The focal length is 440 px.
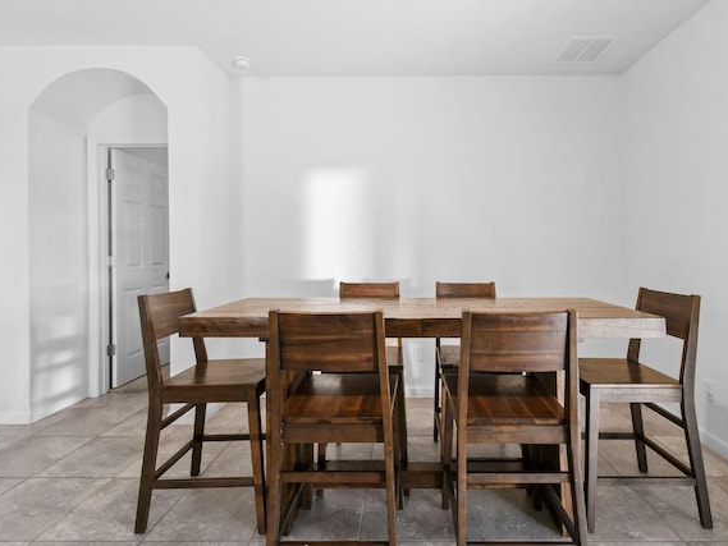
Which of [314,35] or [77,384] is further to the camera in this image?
[77,384]

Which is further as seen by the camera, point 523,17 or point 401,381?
point 523,17

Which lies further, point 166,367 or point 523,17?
point 166,367

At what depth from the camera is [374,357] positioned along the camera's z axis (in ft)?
4.62

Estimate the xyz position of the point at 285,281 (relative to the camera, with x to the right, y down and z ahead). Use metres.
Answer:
(-0.64, 0.07, 3.60)

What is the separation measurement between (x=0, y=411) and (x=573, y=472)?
11.7 ft

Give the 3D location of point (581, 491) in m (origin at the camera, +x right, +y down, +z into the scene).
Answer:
(0.73, 0.73, 1.44)

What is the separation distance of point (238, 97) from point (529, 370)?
10.5ft

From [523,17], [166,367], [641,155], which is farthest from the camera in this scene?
[166,367]

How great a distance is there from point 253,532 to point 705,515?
181cm

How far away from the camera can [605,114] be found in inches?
136

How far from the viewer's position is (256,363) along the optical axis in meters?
2.08

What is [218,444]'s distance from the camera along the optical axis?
8.64ft

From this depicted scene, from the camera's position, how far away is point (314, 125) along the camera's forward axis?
3581 millimetres

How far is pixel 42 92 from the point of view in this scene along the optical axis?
3.02 m

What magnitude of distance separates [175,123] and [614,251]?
344cm

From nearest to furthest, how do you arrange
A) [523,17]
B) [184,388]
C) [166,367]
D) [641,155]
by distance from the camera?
[184,388], [523,17], [641,155], [166,367]

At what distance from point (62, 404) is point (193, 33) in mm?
2816

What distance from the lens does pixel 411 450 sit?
8.17ft

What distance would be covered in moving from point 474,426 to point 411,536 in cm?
60

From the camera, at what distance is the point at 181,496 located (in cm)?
204

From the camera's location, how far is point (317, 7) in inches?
100

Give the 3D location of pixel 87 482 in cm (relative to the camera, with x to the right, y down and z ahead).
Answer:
(-136, 103, 217)
